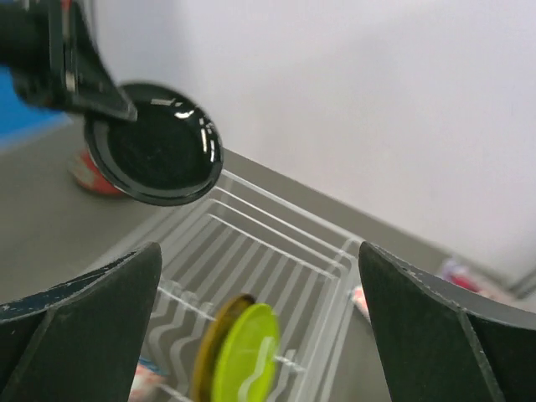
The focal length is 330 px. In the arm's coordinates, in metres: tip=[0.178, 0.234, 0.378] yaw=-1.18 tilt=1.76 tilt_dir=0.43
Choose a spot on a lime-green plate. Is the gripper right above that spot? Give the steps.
Lime-green plate: at (244, 373)
Spot straight below the gripper: below the image
Offset right in the image: about 0.046 m
Offset up in the image: about 0.070 m
Image right, in the arm's axes = (cos(yaw), sin(yaw)) = (cos(-1.18), sin(-1.18)) = (0.381, -0.925)
Image up, in the arm's axes = (-sin(yaw), cos(yaw)) = (0.925, 0.381)
Move = offset right * image right + offset up * image up = 0.046 * (0.381, -0.925) + 0.070 * (0.925, 0.381) = (0.082, -0.016) m
Target = tip + move = (0.178, 0.234) + (0.082, -0.016) = (0.260, 0.218) m
Length of the move = sqrt(0.082^2 + (-0.016)^2) = 0.084 m
Lined up (within 0.02 m)? 0.084 >= 0.02, so no
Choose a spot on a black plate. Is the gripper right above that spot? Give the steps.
Black plate: at (162, 159)
Spot straight below the gripper: below the image
Offset right in the image: about -0.092 m
Offset up in the image: about 0.227 m
Image right, in the arm's axes = (cos(yaw), sin(yaw)) = (cos(-1.18), sin(-1.18)) = (0.381, -0.925)
Image up, in the arm's axes = (-sin(yaw), cos(yaw)) = (0.925, 0.381)
Move = offset right * image right + offset up * image up = -0.092 * (0.381, -0.925) + 0.227 * (0.925, 0.381) = (0.175, 0.172) m
Target = tip + move = (0.178, 0.234) + (0.175, 0.172) = (0.353, 0.406) m
Length of the move = sqrt(0.175^2 + 0.172^2) = 0.245 m
Lined up (within 0.02 m)? 0.245 >= 0.02, so no
